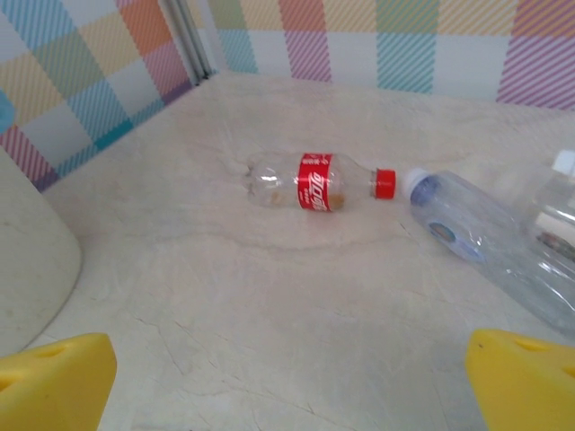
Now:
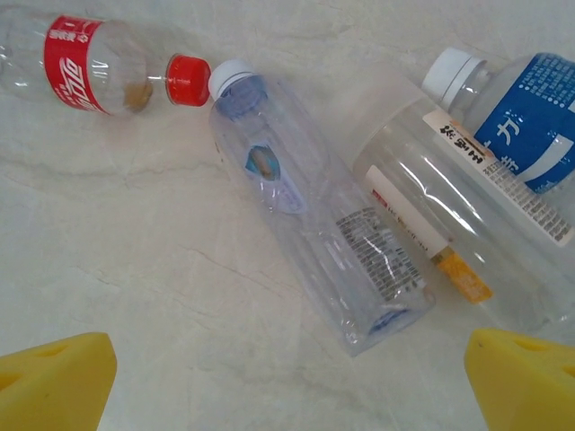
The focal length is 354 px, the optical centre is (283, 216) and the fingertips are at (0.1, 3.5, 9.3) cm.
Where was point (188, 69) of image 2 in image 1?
[388, 176]
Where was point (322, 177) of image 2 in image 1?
[504, 232]
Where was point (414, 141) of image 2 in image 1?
[564, 197]
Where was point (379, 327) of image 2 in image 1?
out of view
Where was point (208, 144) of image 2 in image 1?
[396, 224]
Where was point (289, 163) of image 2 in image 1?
[474, 226]
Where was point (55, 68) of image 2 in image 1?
[304, 179]
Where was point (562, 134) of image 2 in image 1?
out of view
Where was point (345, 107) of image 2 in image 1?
[505, 186]
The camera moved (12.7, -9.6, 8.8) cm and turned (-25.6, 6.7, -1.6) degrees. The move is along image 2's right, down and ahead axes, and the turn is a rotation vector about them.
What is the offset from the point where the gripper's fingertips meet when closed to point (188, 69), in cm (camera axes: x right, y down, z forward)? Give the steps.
Same point in image 1: (388, 176)
Lens distortion: small
With the camera's turn undone = (388, 176) rotated by (25.6, -6.7, 1.6) degrees = (361, 2)
Parallax in x = 361 - 188 = 173 px
Pixels from centre = 361 - 283 = 78 px
Depth = (focal length * move right - pixels from centre * move ahead) / parallax = (354 * 12.7 - 78 * 8.8) / 173 = (4495.8 - 686.4) / 173 = 3809.4 / 173 = 22.0 cm
Right of the camera = (x - centre x) * depth / focal length = (188 - 283) * 22.0 / 354 = -5.9 cm
Down from the camera = (y - centre y) * depth / focal length = (69 - 216) * 22.0 / 354 = -9.1 cm
From the fingertips = (right, down, depth) - fingertips = (-5.9, -9.1, 22.0) - (0.1, 3.5, 9.3) = (-6.0, -12.6, 12.7) cm
Between the fingers? no
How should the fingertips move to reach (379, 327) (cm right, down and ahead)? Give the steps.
Same point in image 1: out of view, so can't triangulate
Depth by eye ~ 16.3 cm
Right of the camera = (x - centre x) * depth / focal length = (379 - 283) * 16.3 / 354 = 4.4 cm
Down from the camera = (y - centre y) * depth / focal length = (327 - 216) * 16.3 / 354 = 5.1 cm
From the fingertips = (right, down, depth) - fingertips = (4.4, 5.1, 16.3) - (0.1, 3.5, 9.3) = (4.3, 1.6, 7.0) cm
Between the fingers? no
